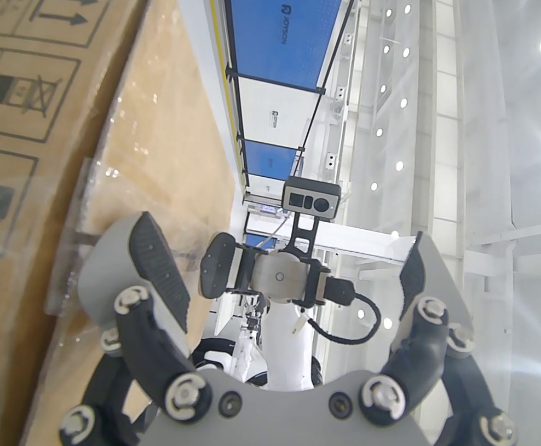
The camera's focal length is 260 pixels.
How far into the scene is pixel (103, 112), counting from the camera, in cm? 9.8 centimetres.
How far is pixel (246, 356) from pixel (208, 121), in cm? About 174.1 centimetres apart.
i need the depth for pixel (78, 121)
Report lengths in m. Somewhere near 0.090 metres.
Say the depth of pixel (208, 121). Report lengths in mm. The camera is 222 millimetres from pixel (208, 121).
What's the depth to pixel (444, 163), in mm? Roughly 5413 millimetres.
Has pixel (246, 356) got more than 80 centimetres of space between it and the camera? Yes
